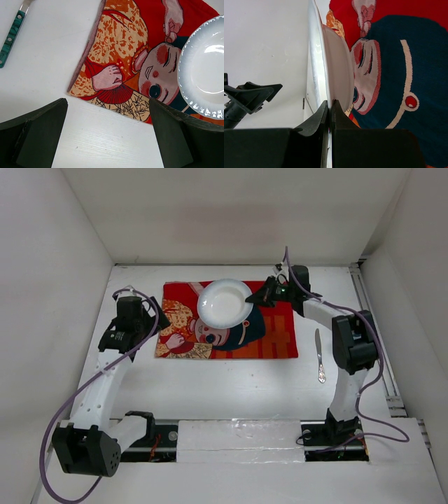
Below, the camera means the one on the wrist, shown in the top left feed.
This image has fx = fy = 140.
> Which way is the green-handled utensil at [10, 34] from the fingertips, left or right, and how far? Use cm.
left by 18.6 cm
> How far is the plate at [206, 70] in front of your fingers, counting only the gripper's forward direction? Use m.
0.131 m
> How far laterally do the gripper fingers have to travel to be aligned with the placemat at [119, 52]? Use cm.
right by 2.1 cm
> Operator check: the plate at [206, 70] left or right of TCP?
right
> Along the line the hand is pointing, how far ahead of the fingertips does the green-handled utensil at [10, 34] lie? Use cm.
15.4 cm
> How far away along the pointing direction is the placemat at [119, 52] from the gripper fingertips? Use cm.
17.6 cm
